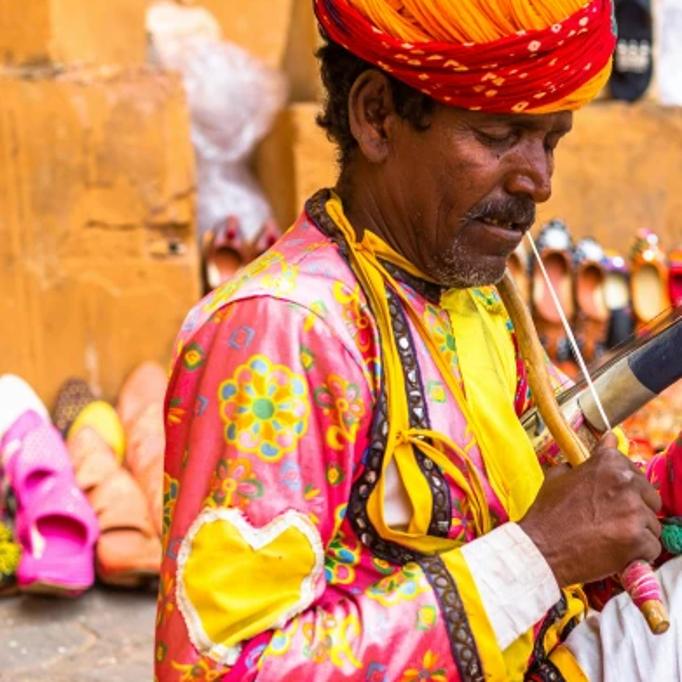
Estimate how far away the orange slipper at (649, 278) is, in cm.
587.5
